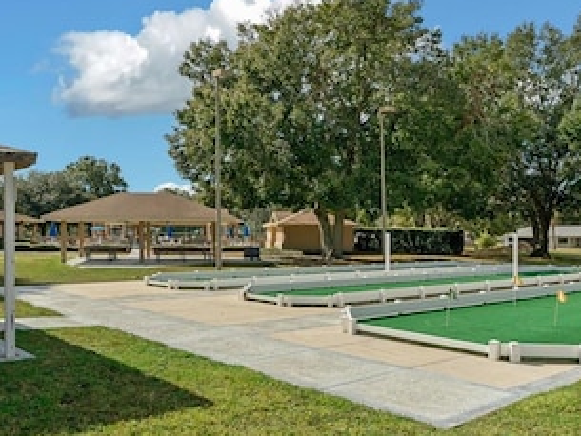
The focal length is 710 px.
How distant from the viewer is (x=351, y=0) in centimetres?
3245

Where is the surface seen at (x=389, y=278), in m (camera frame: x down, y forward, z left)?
(1.84, 22.37, -3.05)

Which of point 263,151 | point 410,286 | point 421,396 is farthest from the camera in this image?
point 263,151

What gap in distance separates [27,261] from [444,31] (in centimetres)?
2259

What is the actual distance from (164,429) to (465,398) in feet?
10.1

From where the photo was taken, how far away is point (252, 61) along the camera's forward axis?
1311 inches

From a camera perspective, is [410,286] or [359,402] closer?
[359,402]

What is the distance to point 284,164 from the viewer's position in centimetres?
3179

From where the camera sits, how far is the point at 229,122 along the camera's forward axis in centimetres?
3167

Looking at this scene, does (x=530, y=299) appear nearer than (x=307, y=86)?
Yes

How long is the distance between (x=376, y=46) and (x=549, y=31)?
44.6 feet

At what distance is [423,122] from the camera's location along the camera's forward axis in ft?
104

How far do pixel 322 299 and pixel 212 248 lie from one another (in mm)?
22472

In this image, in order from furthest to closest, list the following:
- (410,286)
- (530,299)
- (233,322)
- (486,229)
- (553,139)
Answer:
(486,229) → (553,139) → (410,286) → (530,299) → (233,322)

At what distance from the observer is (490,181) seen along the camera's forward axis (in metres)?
35.4

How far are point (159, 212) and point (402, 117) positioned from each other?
466 inches

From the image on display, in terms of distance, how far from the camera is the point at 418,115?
31.5 metres

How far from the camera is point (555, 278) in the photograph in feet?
72.3

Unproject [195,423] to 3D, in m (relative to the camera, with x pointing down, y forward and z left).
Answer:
(1.69, 6.09, 0.80)

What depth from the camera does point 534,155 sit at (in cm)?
3995

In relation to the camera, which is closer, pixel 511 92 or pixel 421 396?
pixel 421 396

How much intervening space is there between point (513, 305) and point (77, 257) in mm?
24785

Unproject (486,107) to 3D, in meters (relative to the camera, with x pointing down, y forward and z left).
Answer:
(-6.13, 38.94, -10.78)
